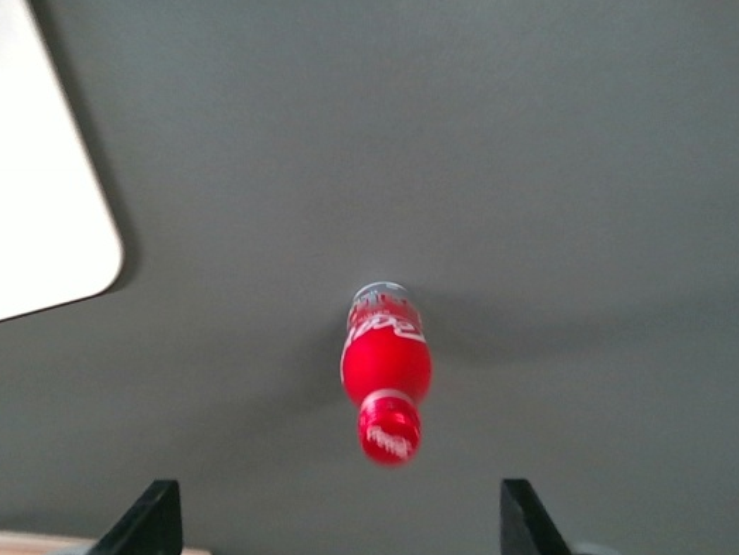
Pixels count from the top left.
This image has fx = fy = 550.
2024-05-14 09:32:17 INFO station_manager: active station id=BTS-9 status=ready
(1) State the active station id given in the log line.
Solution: The active station id is BTS-9.
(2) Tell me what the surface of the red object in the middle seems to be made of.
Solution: Shiny metal or plastic
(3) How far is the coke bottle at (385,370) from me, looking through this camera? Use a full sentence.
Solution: From the viewpoint of this photo, the coke bottle at (385,370) is 250 mm away.
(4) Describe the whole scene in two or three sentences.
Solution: A red bottle with white lettering stands on a plain grey surface, seen from above, with soft shadows on either side of it. A white, flat-looking object with a rounded corner comes in at the upper left. Two dark gripper fingers show at the bottom edge.
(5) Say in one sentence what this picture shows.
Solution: The picture shows a gripper's view of a red Coca-Cola bottle on a grey surface, with part of a white object at the upper left.
